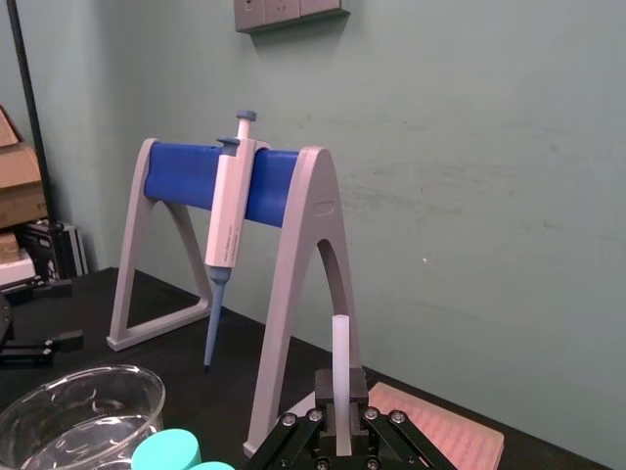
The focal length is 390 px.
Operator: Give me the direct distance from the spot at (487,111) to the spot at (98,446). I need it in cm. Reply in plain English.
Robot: Just about 62.4 centimeters.
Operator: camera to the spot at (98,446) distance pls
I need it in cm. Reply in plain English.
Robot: About 26.1 centimeters.
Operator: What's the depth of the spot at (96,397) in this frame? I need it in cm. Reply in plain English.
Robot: 27.8 centimeters or so.
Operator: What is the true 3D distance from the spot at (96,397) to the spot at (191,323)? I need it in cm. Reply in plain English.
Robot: Around 31.2 centimeters, point to point.
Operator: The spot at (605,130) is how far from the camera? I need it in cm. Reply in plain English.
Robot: Approximately 50.6 centimeters.
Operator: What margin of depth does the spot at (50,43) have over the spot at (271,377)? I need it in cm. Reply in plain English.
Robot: The gap is 104.8 centimeters.
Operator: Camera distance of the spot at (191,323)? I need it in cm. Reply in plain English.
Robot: That's 58.8 centimeters.
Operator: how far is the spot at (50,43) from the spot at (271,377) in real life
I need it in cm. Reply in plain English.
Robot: Around 162.6 centimeters.
